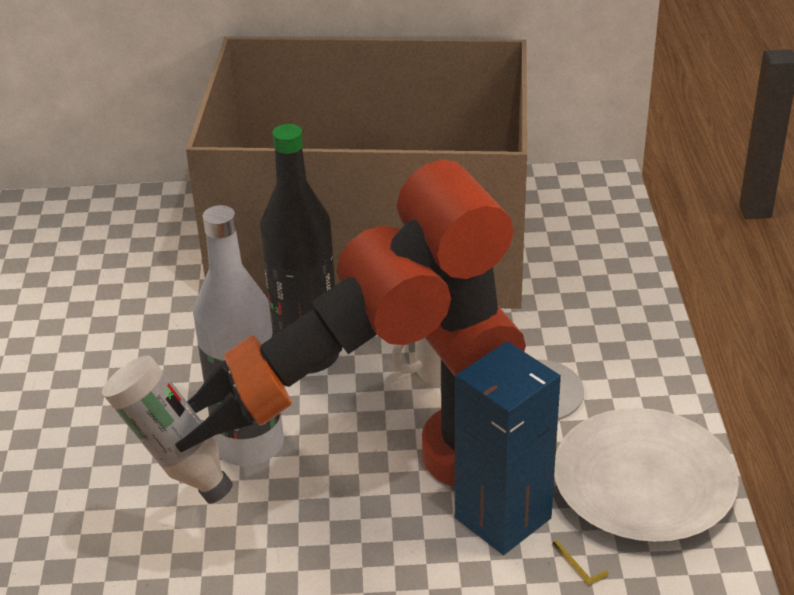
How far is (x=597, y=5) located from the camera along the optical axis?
1.756 meters

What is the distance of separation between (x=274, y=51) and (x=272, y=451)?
0.550 metres

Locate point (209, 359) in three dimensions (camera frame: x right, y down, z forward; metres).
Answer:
(-0.187, 0.062, 1.385)

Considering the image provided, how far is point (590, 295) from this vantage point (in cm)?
167.6

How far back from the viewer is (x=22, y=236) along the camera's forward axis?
1.802 m

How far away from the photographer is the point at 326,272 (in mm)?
1509

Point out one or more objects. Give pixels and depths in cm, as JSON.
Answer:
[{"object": "hex key", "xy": [578, 567], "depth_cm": 134.4}, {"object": "bottle", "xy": [295, 238], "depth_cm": 146.2}]

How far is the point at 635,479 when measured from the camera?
1.435 meters

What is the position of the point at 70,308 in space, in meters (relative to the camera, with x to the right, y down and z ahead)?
(-0.396, 0.014, 1.684)

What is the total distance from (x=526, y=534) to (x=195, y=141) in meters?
0.578

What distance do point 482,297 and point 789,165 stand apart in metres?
1.936

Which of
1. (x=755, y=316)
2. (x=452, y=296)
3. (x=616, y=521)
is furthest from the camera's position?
(x=755, y=316)

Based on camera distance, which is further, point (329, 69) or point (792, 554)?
point (792, 554)

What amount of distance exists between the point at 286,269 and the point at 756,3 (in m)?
2.509

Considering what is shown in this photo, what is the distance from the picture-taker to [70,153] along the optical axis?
185.7 cm

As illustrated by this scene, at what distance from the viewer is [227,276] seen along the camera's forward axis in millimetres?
1337

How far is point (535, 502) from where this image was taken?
136.0cm

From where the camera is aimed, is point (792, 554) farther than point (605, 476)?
Yes
